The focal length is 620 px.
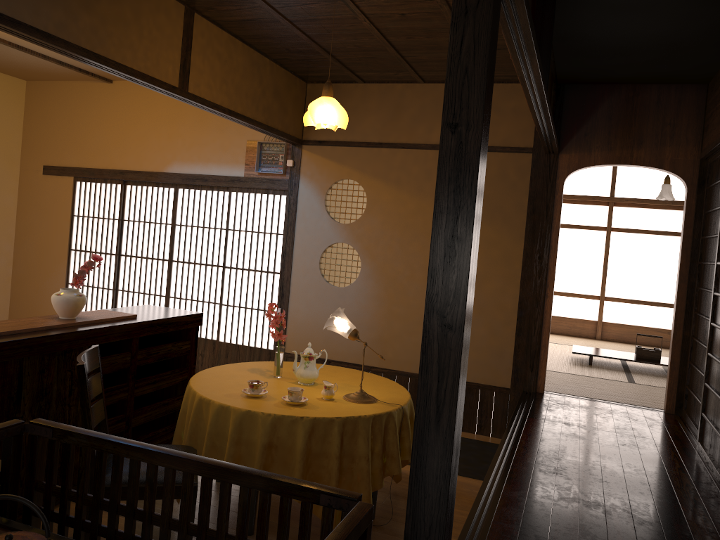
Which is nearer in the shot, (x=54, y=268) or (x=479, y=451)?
(x=479, y=451)

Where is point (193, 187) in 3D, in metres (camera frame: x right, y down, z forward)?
(-1.73, -0.67, 6.44)

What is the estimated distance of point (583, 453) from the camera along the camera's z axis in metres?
3.72

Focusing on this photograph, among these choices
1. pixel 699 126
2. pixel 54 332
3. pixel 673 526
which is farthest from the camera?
pixel 699 126

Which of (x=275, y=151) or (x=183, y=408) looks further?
(x=275, y=151)

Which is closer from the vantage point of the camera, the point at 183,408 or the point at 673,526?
the point at 673,526

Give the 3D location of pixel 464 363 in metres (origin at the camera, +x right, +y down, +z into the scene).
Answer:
(0.27, 0.28, 1.60)

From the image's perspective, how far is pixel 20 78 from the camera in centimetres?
704

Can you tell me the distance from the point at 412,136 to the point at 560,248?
334 inches

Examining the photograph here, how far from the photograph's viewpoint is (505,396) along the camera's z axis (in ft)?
17.4

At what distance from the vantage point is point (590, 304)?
12942mm

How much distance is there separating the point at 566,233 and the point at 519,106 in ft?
27.7

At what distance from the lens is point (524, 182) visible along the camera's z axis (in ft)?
17.3

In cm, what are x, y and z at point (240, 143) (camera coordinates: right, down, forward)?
(-119, -108, 621)

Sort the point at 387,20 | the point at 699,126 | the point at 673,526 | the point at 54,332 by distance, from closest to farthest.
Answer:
the point at 673,526 → the point at 54,332 → the point at 387,20 → the point at 699,126

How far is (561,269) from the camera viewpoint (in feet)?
43.1

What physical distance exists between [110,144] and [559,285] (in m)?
9.59

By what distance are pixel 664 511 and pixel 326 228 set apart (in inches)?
146

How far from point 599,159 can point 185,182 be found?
3968 mm

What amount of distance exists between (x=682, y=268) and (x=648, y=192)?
8707 millimetres

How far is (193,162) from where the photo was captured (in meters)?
6.38

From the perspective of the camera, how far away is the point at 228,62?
4.68m

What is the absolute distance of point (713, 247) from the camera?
440cm
